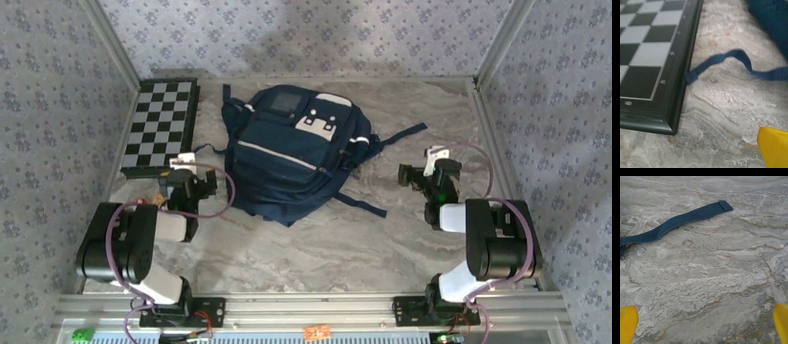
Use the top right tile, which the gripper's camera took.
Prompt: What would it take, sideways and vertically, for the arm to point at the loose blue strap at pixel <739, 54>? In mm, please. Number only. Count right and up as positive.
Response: (63, 33)

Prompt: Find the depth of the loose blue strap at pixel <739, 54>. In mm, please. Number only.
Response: 164

